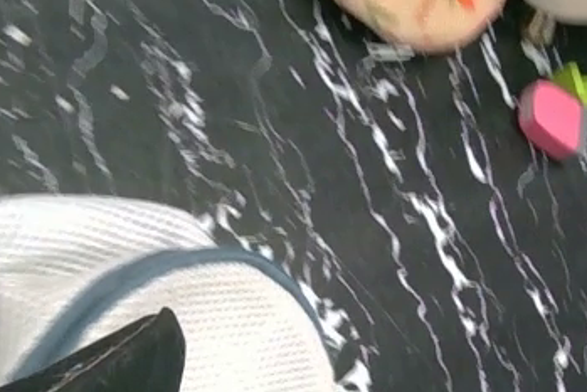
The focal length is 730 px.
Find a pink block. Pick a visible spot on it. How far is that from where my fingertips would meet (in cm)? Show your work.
Where the fingertips would meet: pixel (393, 336), depth ~ 14.9 cm
Pink block: pixel (550, 110), depth ~ 50.8 cm
Forward = object depth - fingertip depth = 50.8 - 14.9 = 35.9 cm
Right of the fingertips ~ 10.5 cm
Down from the fingertips ~ -11.2 cm
Distance = sqrt(forward**2 + right**2 + down**2) = sqrt(35.9**2 + 10.5**2 + (-11.2)**2) = 39.0 cm
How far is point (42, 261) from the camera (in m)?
0.264
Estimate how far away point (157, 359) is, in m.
0.137
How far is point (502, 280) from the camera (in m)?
0.462
